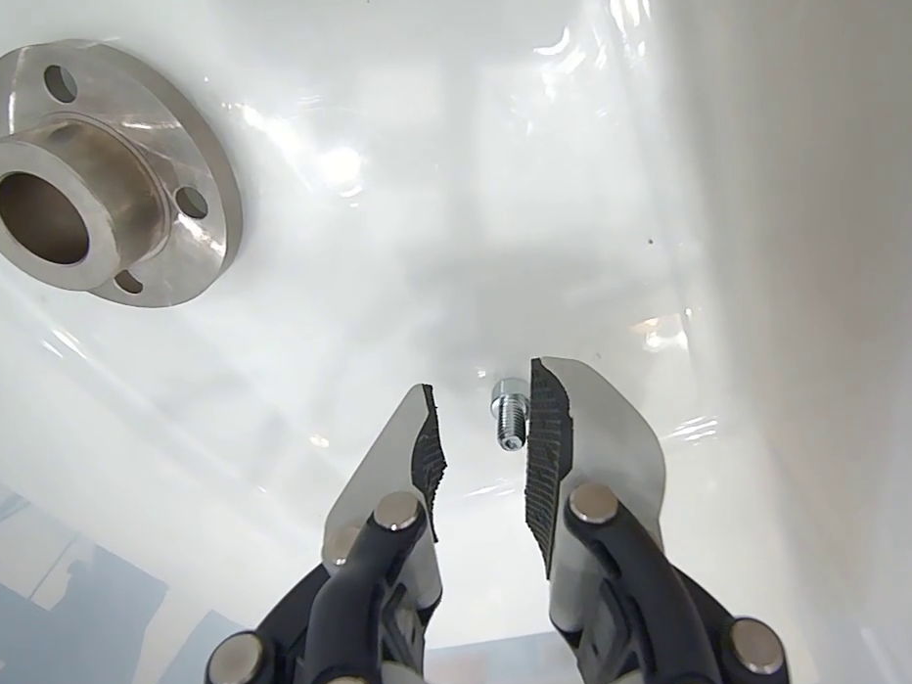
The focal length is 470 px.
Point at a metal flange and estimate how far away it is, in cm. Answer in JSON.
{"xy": [98, 179], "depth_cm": 8.3}
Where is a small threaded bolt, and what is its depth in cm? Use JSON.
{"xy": [511, 394], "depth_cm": 13.9}
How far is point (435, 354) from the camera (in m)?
0.134
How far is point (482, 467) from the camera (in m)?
0.165
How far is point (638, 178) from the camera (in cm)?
10.1
